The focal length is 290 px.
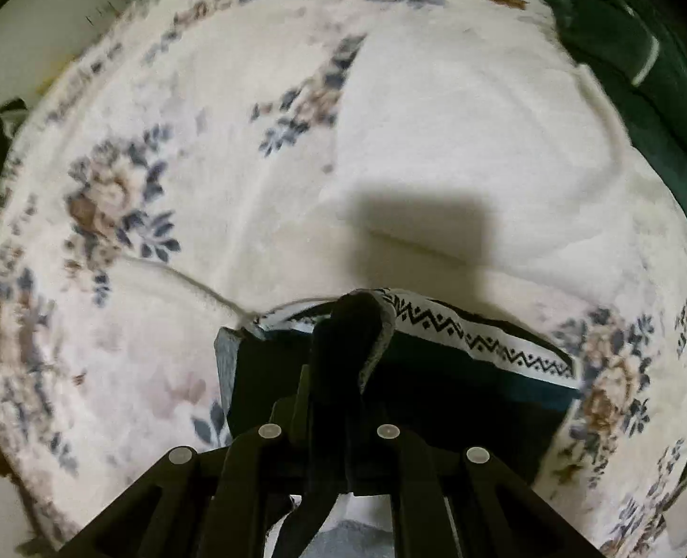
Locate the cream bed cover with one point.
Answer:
[283,167]

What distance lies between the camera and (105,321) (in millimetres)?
219

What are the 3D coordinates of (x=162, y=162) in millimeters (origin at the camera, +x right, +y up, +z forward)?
(-177, 119, 232)

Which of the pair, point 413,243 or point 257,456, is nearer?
point 257,456

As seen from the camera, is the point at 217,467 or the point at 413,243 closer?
the point at 217,467

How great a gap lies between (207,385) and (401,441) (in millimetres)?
194

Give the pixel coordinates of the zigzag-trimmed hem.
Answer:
(477,338)

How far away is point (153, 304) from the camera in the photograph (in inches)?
8.62

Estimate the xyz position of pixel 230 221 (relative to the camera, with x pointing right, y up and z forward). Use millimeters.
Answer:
(-92, 48, 224)

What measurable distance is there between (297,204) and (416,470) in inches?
7.86

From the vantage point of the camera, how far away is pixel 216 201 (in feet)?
0.741

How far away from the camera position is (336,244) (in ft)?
0.726

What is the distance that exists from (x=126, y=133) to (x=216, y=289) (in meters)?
0.237

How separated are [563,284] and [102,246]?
45.2cm

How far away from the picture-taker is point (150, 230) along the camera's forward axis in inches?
8.93

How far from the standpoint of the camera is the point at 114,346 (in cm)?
21.5

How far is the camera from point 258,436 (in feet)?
0.241

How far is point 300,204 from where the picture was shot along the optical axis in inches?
8.68
